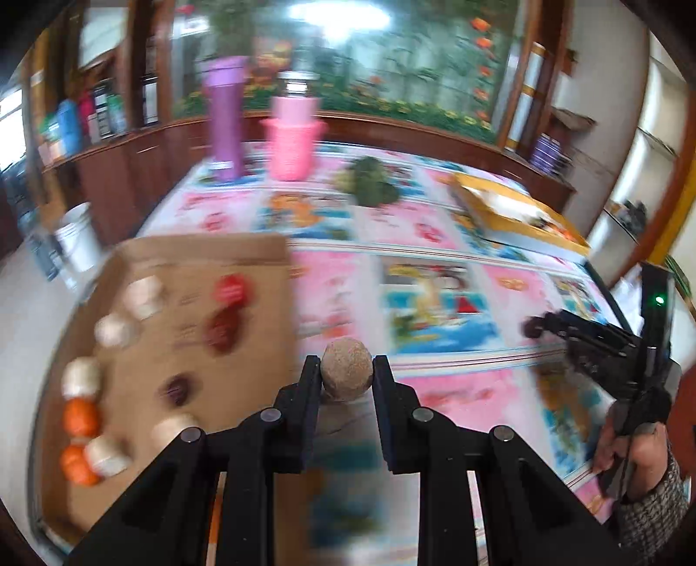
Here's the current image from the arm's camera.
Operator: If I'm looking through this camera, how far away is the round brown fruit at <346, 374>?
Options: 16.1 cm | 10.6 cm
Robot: 10.6 cm
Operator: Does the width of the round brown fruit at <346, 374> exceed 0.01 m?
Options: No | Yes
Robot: Yes
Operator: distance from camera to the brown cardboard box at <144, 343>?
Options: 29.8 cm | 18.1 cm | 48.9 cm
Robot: 18.1 cm
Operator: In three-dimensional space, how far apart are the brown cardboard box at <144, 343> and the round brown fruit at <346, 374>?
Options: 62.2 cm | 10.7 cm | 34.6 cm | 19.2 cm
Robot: 19.2 cm
